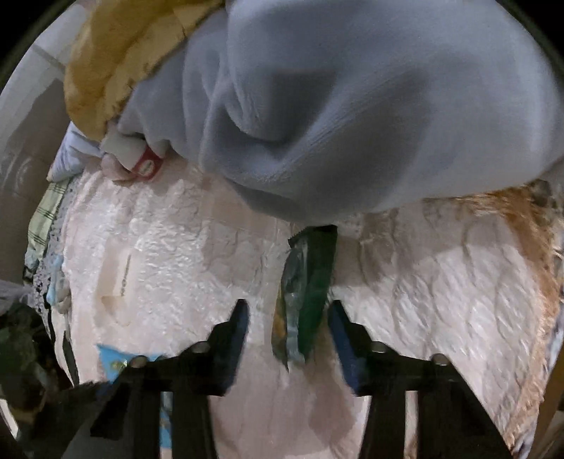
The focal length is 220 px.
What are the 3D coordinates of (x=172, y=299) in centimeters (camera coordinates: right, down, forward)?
(-11.6, 5.2, 20.3)

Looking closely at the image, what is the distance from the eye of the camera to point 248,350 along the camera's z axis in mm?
158

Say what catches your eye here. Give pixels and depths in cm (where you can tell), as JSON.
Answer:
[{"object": "blue-grey blanket", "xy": [335, 105], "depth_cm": 4.8}, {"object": "dark green snack wrapper", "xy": [304, 293], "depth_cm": 11.2}, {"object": "yellow blanket", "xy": [116, 53]}]

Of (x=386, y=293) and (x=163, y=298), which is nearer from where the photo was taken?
(x=386, y=293)

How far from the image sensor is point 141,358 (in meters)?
0.069

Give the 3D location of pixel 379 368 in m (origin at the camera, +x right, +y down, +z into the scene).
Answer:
(0.036, 0.045, 0.068)

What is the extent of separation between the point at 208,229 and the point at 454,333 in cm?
21.3

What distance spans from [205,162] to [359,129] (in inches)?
2.94

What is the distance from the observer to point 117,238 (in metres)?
0.267

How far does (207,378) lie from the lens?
66 mm

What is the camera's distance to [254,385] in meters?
0.148

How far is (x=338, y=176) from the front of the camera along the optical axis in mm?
68

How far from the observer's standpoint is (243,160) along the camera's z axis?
8.2cm

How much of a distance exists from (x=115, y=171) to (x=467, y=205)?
1.484 ft

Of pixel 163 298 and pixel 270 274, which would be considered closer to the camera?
pixel 270 274

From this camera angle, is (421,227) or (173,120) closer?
(421,227)

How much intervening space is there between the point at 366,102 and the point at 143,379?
0.373 feet

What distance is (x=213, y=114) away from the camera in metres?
0.075
